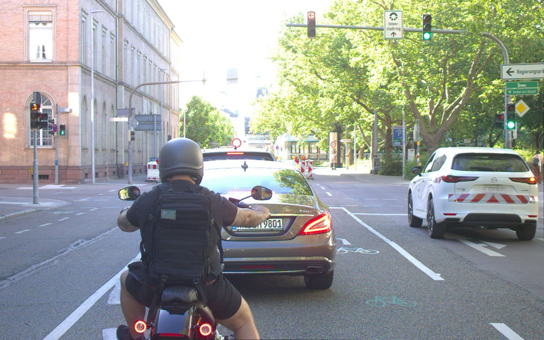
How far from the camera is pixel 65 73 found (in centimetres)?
4830

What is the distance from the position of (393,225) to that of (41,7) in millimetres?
32167

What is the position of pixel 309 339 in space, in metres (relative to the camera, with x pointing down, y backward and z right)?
(1.41, -7.96, 0.32)

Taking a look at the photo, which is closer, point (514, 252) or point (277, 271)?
point (277, 271)

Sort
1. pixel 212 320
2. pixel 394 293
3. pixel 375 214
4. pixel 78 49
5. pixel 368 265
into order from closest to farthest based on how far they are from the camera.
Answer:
1. pixel 212 320
2. pixel 394 293
3. pixel 368 265
4. pixel 375 214
5. pixel 78 49

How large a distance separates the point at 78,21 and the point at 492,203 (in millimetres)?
35356

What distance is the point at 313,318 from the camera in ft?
29.1

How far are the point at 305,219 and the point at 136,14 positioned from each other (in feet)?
181

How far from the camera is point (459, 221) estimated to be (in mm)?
16549

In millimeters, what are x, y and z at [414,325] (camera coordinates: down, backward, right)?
(1407, -8643, 1281)

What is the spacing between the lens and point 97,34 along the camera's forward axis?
51385mm

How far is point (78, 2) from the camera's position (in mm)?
48225

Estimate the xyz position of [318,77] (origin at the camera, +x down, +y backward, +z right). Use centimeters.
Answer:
(-704, -7723, 384)

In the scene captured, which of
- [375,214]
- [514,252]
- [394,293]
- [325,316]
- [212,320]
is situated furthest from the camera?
[375,214]

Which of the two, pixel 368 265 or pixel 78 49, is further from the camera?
pixel 78 49

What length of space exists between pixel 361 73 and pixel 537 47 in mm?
20756

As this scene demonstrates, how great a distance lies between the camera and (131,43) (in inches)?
2395

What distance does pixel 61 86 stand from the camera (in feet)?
159

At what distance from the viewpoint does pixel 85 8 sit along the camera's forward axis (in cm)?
4823

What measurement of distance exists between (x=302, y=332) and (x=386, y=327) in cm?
79

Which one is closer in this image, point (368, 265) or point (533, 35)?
point (368, 265)

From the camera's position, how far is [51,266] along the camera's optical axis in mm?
13682

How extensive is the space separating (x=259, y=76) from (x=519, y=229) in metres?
35.7
